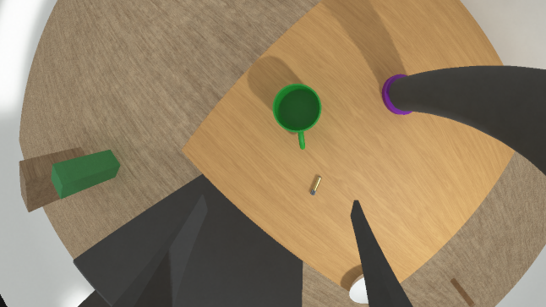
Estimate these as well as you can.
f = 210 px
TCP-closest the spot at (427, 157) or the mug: The mug
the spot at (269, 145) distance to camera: 0.448 m
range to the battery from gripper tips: 0.315 m
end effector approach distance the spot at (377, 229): 0.223 m
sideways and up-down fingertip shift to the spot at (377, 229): 0.218 m to the right and 0.300 m down
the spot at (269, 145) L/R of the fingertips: Left
